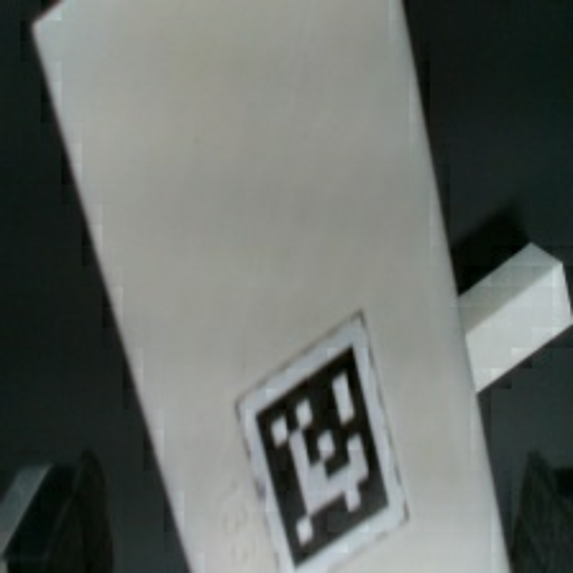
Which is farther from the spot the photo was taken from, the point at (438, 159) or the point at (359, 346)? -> point at (438, 159)
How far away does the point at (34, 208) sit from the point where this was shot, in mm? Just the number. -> 242
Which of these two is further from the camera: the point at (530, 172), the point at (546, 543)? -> point at (530, 172)
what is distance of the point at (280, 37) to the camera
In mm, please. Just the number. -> 67
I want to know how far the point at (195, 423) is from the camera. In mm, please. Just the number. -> 75
